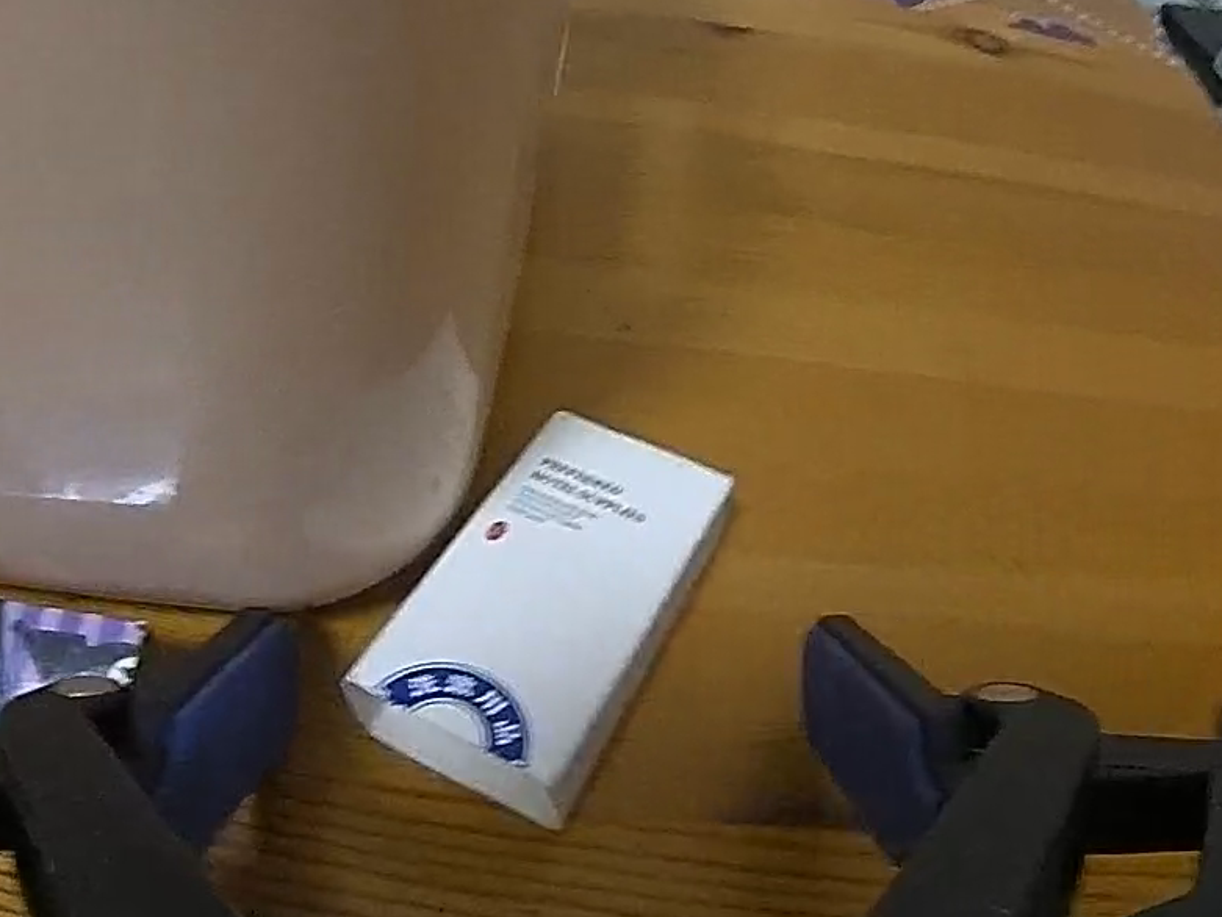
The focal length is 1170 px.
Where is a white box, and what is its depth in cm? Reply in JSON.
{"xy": [554, 614], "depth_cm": 15.9}
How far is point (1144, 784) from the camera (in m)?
0.083
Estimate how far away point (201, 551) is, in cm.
14.9
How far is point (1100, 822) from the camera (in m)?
0.084
